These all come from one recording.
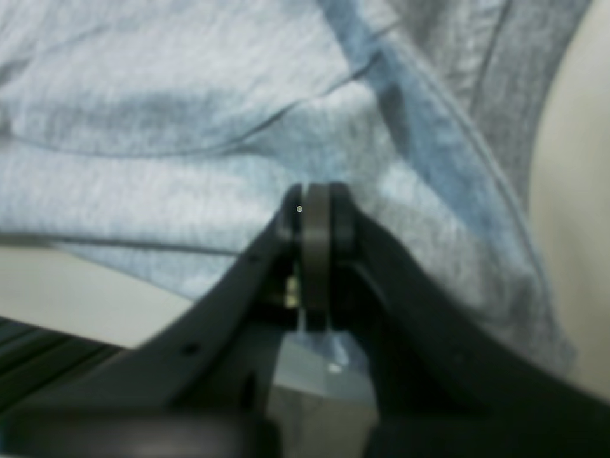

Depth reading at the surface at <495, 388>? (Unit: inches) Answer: 1.9
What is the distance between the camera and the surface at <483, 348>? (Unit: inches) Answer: 2.2
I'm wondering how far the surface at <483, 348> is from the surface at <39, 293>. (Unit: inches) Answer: 7.1
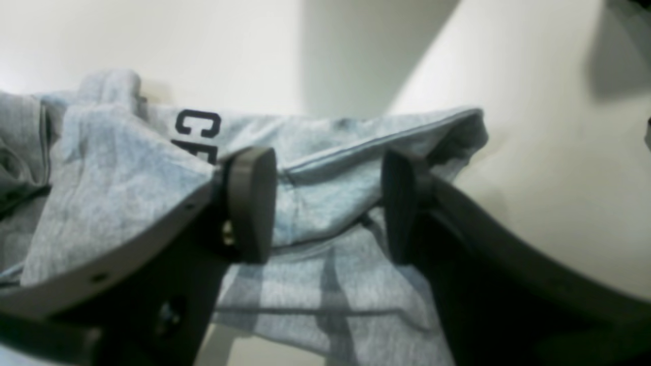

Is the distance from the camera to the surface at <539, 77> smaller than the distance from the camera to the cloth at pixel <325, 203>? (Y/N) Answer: N
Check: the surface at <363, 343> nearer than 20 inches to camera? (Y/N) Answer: Y
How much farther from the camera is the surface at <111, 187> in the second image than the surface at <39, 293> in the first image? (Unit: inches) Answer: 1.5
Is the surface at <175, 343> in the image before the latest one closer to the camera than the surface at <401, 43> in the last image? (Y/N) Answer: Y
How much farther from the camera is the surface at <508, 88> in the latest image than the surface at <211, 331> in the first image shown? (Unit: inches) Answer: 5.5
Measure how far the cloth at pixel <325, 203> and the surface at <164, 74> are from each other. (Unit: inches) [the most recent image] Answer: 7.0
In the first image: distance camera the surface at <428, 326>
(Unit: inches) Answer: 2.5
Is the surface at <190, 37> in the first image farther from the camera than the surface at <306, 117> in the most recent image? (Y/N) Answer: N
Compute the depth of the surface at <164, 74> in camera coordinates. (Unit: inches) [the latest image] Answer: 9.1
